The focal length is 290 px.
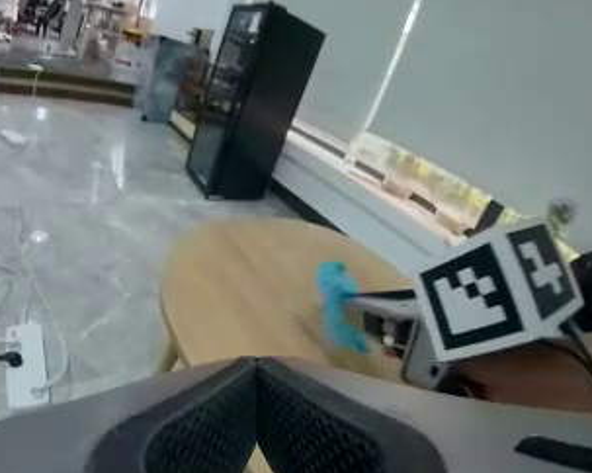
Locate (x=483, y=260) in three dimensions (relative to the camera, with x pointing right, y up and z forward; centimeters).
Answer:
(10.7, -1.5, 15.8)

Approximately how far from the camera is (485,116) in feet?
4.038

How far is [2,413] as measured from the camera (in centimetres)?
37.6

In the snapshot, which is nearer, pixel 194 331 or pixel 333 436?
pixel 333 436

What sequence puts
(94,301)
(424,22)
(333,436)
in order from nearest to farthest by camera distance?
(333,436)
(94,301)
(424,22)

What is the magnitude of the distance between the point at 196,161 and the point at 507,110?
5.323ft

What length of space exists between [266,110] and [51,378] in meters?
1.402

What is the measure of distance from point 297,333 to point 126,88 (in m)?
3.302

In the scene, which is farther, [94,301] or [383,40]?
[383,40]

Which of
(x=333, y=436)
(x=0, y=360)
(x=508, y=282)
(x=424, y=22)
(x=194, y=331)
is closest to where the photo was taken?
(x=333, y=436)

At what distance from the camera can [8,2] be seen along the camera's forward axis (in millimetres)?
2195

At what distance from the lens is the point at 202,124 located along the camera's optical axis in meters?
1.540

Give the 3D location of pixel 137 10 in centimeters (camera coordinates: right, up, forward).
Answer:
(-244.7, 365.2, 351.5)

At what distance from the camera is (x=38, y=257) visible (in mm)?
723

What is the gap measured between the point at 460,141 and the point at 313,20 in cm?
136.1

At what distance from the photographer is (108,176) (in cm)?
129.7

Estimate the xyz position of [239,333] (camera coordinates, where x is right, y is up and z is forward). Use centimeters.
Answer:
(-6.1, -11.0, 32.1)

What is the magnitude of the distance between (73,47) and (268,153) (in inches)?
142.48

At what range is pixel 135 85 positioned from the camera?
8.355 feet

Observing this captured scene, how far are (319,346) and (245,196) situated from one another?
4.636 feet

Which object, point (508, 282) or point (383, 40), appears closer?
point (508, 282)

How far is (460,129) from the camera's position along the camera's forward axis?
132.5cm

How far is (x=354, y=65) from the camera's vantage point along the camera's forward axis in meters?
1.663
